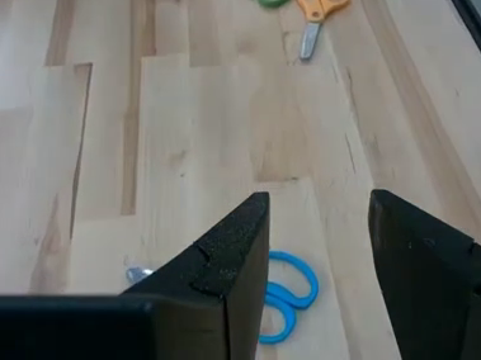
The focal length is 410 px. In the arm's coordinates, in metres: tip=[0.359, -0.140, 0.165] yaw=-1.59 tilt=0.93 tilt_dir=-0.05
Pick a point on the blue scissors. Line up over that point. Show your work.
Blue scissors: pixel (281, 298)
Where the gripper would land: (290, 320)
Offset right in the picture: about -0.005 m
Offset up in the picture: about 0.014 m
Picture right, in the arm's axes = (cos(yaw), sin(yaw)) = (cos(-1.59), sin(-1.59)) = (-0.019, -1.000)
Picture up, in the arm's axes = (-sin(yaw), cos(yaw)) = (1.000, -0.019)
Move = offset right * picture right + offset up * picture up = -0.005 * (-0.019, -1.000) + 0.014 * (1.000, -0.019) = (0.014, 0.005) m
New position = tip + move = (0.359, -0.140) + (0.014, 0.005) = (0.373, -0.135) m
Distance to move = sqrt(0.014^2 + 0.005^2) = 0.015 m
Lined up already (within 0.02 m)? 0.015 < 0.02, so yes
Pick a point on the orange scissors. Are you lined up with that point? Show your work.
Orange scissors: pixel (320, 5)
Where the gripper would land: (290, 320)
Offset right in the picture: about 0.034 m
Offset up in the picture: about 0.293 m
Picture right, in the arm's axes = (cos(yaw), sin(yaw)) = (cos(-1.59), sin(-1.59)) = (-0.019, -1.000)
Picture up, in the arm's axes = (-sin(yaw), cos(yaw)) = (1.000, -0.019)
Move = offset right * picture right + offset up * picture up = 0.034 * (-0.019, -1.000) + 0.293 * (1.000, -0.019) = (0.292, -0.040) m
New position = tip + move = (0.359, -0.140) + (0.292, -0.040) = (0.651, -0.180) m
Distance to move = sqrt(0.292^2 + (-0.040)^2) = 0.295 m
Lined up (within 0.02 m)? 0.295 >= 0.02, so no
